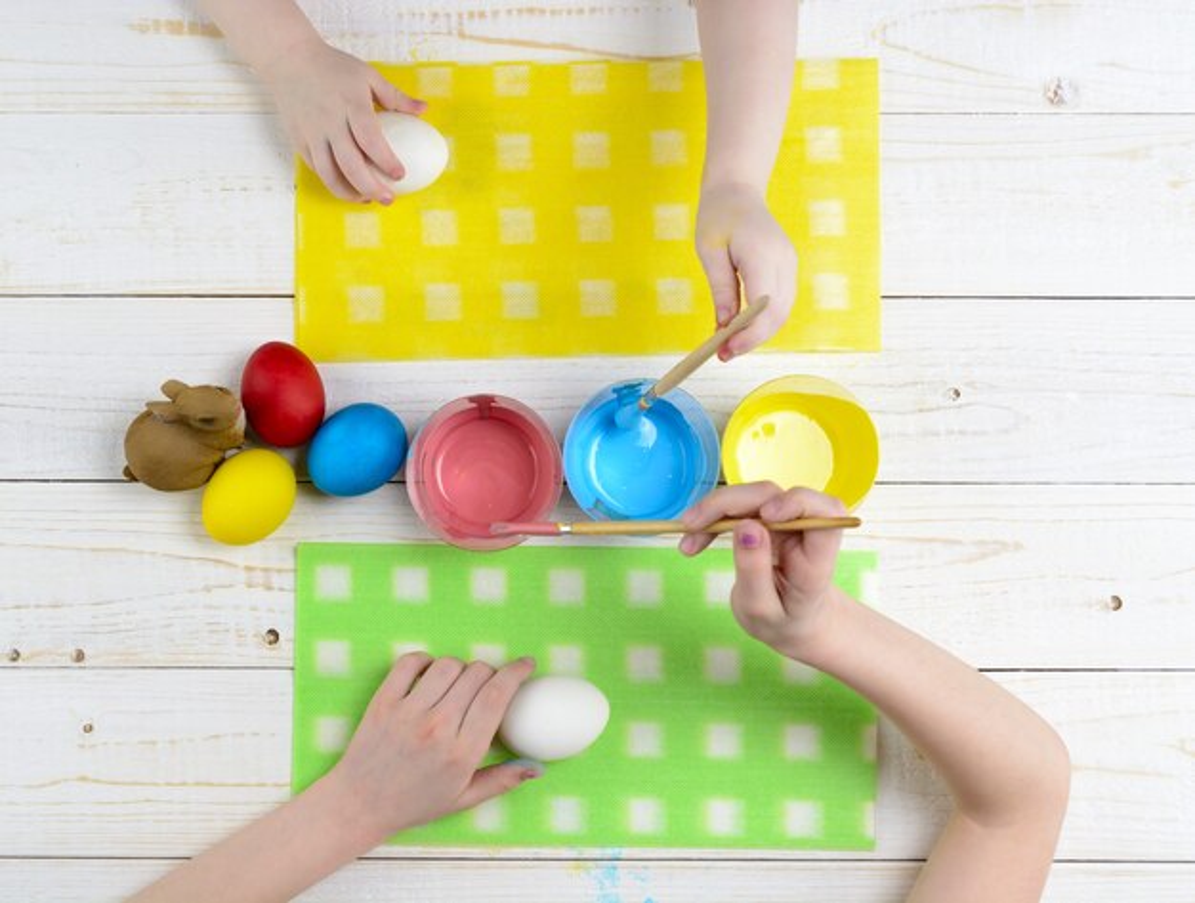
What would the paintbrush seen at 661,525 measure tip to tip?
17.0 centimetres
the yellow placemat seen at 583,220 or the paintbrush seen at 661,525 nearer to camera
The paintbrush
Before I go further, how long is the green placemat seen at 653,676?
31.2 centimetres
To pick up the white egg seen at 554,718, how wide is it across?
4.2 centimetres
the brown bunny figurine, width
4.6 centimetres
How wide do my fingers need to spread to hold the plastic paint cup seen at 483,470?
7.9 centimetres
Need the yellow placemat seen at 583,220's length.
30.8 centimetres
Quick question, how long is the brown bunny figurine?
6.8 centimetres
